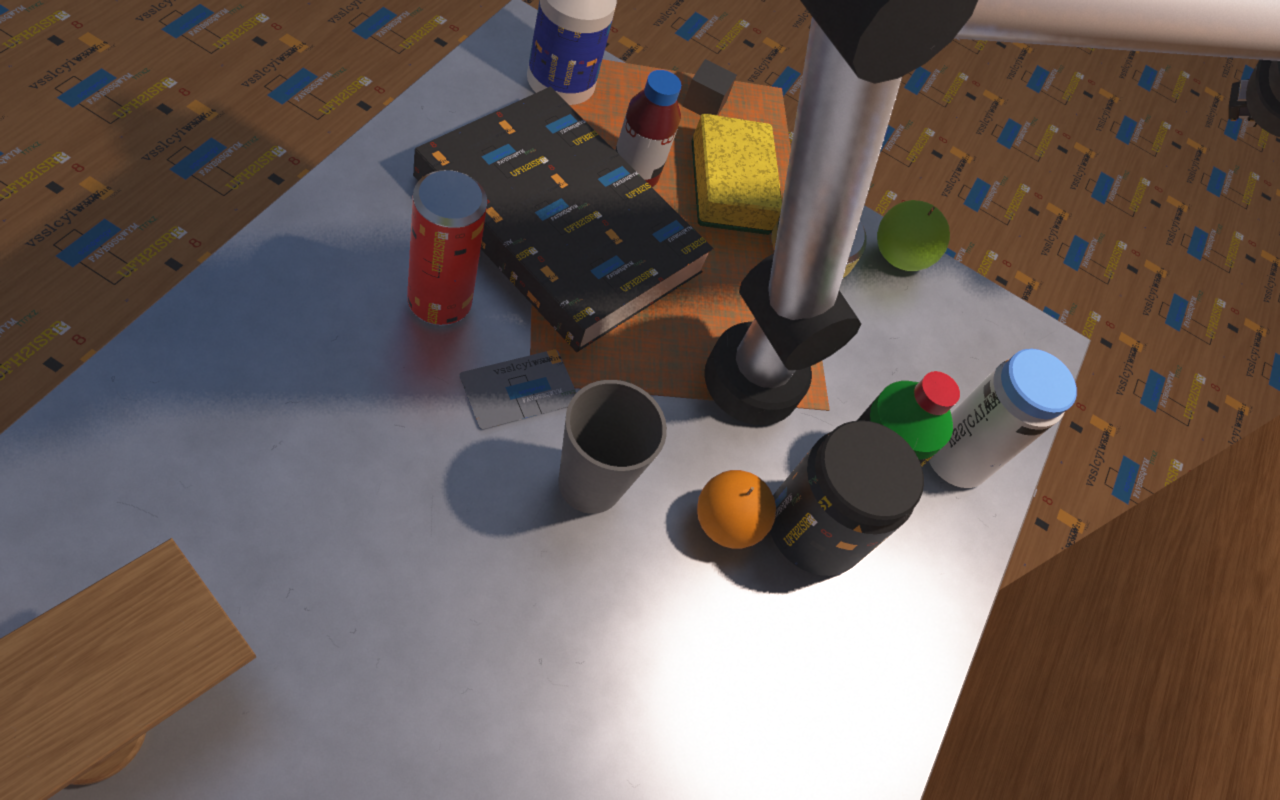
Depth-wise, the spot at 953,455 exceeds the jar located at 846,497 by 13.3 cm.
Depth-wise, the sponge located at 736,175 exceeds the cup located at 609,438 by 16.4 cm.
Depth-wise, the spot at 706,107 exceeds the spot at 138,674 by 45.0 cm.
Depth-wise, the spot at 1003,354 exceeds the spot at 201,536 by 25.8 cm.
The spot at 366,13 has a depth from the camera of 183.4 cm.
